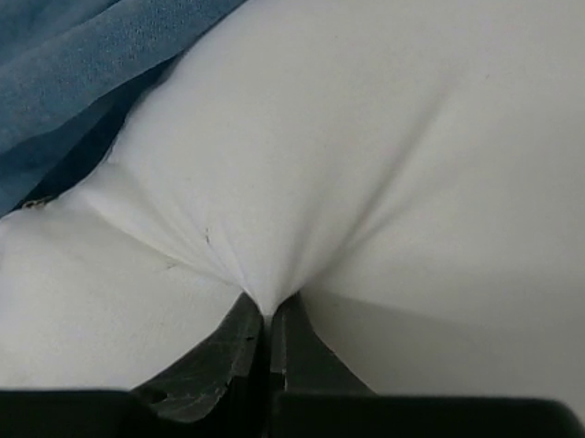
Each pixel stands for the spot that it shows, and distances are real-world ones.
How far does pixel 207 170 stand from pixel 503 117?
92mm

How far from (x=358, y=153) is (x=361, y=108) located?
0.014 meters

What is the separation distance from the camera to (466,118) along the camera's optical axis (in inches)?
6.49

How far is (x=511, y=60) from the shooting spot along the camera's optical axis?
0.166 metres

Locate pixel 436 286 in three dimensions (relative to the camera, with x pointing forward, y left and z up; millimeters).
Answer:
(161, -43, -20)

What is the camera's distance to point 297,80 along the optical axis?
167 mm

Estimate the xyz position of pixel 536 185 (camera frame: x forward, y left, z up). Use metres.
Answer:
(0.159, -0.073, 0.010)

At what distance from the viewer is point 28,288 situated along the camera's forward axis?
18.3cm

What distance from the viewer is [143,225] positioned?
0.180 meters

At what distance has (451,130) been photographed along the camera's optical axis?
165 mm

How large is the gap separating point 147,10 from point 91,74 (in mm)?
28

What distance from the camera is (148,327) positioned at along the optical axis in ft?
0.546

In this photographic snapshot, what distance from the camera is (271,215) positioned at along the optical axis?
0.158 m

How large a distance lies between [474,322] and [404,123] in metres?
0.064

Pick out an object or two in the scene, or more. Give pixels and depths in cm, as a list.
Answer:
- pillow [461,123]: 16.5 cm
